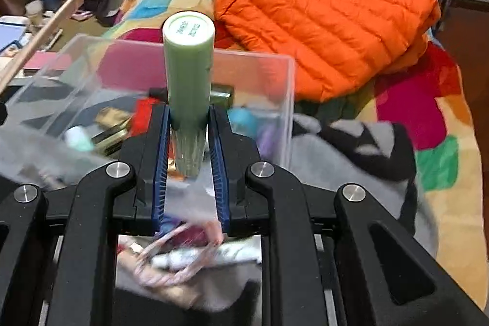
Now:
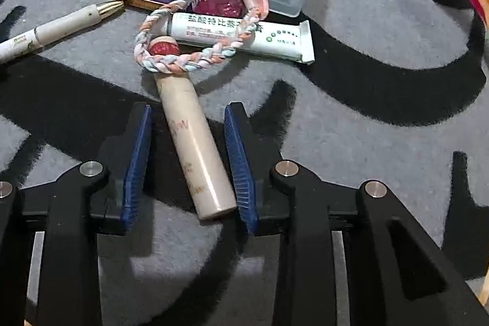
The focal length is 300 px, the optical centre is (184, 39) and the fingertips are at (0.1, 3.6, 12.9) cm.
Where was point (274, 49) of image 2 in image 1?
[232, 261]
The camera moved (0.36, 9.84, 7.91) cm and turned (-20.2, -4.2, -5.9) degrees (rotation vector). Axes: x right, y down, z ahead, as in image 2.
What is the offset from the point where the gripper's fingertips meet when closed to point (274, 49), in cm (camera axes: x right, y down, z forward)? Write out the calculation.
In image 1: (232, 261)
Lens distortion: too large to triangulate
Estimated depth ≈ 14.2 cm
Right of the camera = (x − centre x) × depth / focal length = (274 − 184) × 14.2 / 300 = 4.3 cm
Down from the camera = (y − centre y) × depth / focal length = (49 − 39) × 14.2 / 300 = 0.5 cm
From the fingertips = (right, down, depth) − fingertips = (4.3, 0.5, 14.2) − (0.1, 3.6, 12.9) = (4.2, -3.1, 1.3) cm
Would the fingertips close on that exact spot? no
